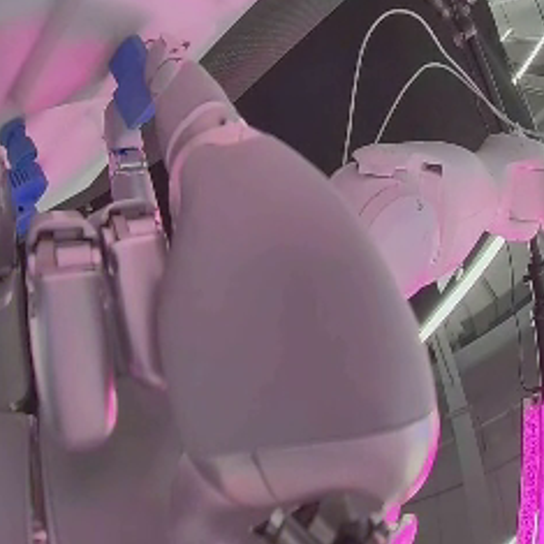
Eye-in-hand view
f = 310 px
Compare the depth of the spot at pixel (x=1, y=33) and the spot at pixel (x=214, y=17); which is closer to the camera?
the spot at pixel (x=1, y=33)
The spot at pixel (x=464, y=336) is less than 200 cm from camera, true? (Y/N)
N
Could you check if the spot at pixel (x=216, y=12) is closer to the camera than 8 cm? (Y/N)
N
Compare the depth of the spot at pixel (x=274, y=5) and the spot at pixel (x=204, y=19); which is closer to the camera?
the spot at pixel (x=204, y=19)
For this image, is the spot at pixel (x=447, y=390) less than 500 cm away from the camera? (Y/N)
Y
